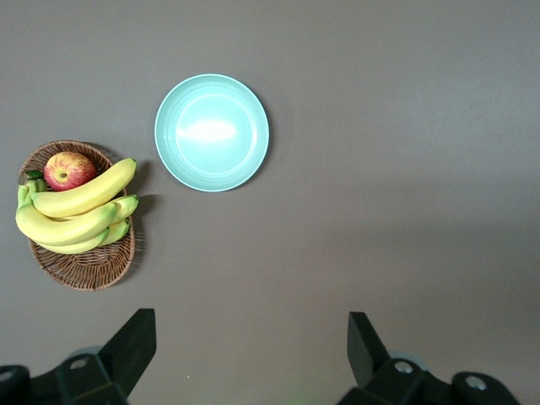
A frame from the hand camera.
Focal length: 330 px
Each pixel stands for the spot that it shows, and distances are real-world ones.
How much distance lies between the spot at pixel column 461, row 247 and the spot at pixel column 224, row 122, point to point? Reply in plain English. roughly 48.6 cm
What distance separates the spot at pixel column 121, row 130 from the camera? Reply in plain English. Close to 59.2 cm.
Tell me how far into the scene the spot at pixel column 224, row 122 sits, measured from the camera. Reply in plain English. About 57.3 cm from the camera.
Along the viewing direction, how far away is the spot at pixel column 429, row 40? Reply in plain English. It's roughly 53.9 cm from the lens.
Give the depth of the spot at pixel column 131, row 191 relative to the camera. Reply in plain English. About 61.1 cm from the camera.
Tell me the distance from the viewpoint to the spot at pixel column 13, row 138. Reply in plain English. Roughly 60.6 cm from the viewpoint.
